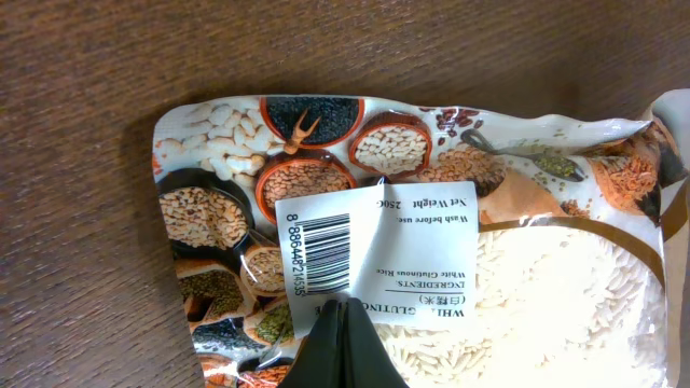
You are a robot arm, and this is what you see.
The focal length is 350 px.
> Which of the white printed label near (x=380, y=240) or the packet near (x=578, y=181) does not have the other one to its right, from the camera's view?
the packet
> Does the right side of the frame lie nearer to the packet near (x=578, y=181) than the left side does?
yes
